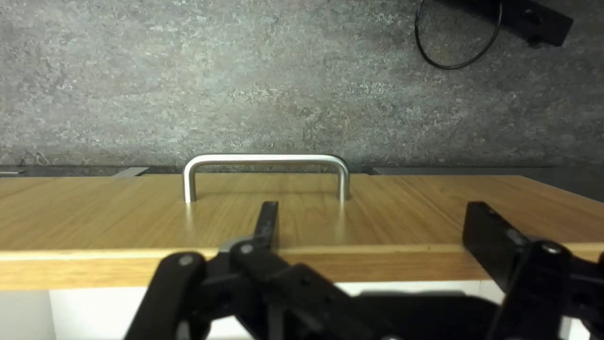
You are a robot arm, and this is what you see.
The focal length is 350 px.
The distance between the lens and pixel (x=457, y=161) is 38.9in.
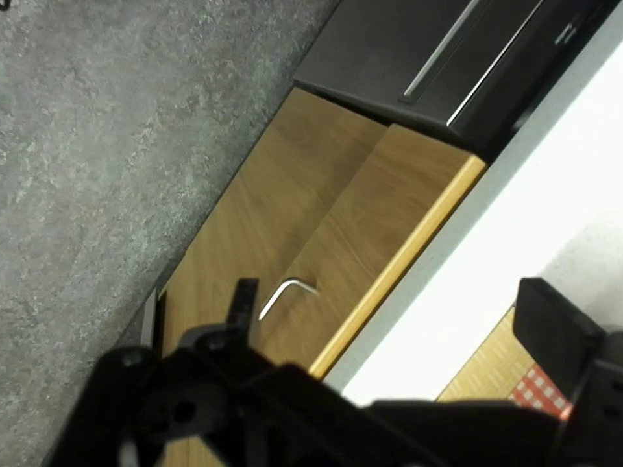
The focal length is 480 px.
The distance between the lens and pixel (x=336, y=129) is 26.5in.
